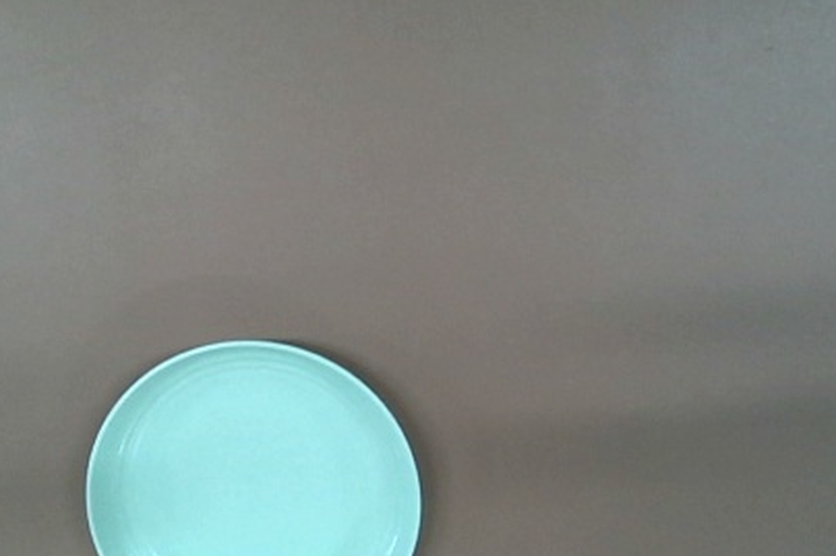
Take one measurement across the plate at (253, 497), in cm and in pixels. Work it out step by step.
True span ≈ 19.8 cm
Opposite edges: (87, 500), (419, 500)
Span in the image = 419 - 87 = 332 px
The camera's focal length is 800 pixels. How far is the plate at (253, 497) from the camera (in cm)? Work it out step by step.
Depth = focal length * true span / span in the image = 800 * 19.8 / 332 = 47.7 cm
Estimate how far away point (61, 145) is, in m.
0.467
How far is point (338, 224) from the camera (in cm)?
46.4
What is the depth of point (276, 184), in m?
0.462
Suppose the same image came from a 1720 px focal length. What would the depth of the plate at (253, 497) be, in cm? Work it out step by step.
Depth = focal length * true span / span in the image = 1720 * 19.8 / 332 = 102.6 cm
